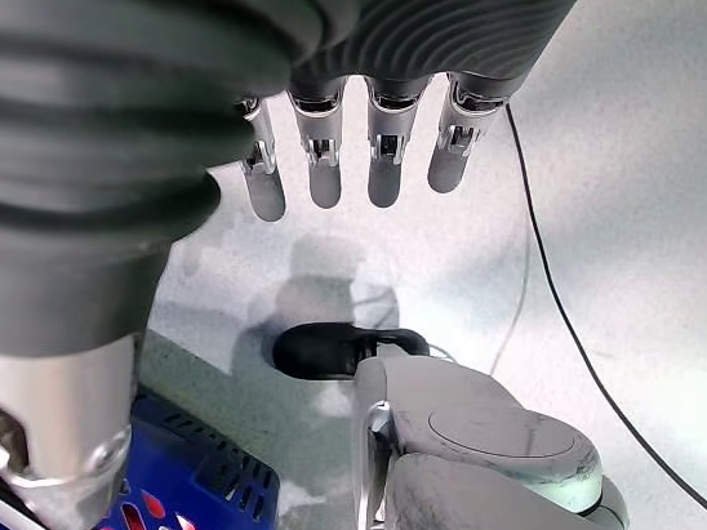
**Question:** What depth does the camera see the spot at x=625, y=25 at?
A: 28.3 centimetres
B: 54.8 centimetres
**Answer:** B

**Question:** From this vantage point, how far off is the spot at x=245, y=232?
A: 52.8 centimetres
B: 16.3 centimetres
C: 29.4 centimetres
**Answer:** A

**Question:** From the camera's viewpoint, is the spot at x=461, y=7 closer in than the spot at x=539, y=325?
A: Yes
B: No
**Answer:** A

**Question:** The spot at x=7, y=366 — depth?
A: 5.7 centimetres
B: 3.7 centimetres
**Answer:** A

**Question:** How far off is the spot at x=183, y=289 from whoever took this picture?
A: 108.2 centimetres
B: 52.1 centimetres
**Answer:** B

**Question:** Need depth of the spot at x=551, y=510 from the camera.
A: 7.0 centimetres
B: 12.2 centimetres
**Answer:** B

**Question:** How far would I have to move to get from the spot at x=625, y=25 to the spot at x=7, y=366 in a straight line?
A: 70.8 centimetres
B: 43.5 centimetres
C: 115.3 centimetres
**Answer:** A

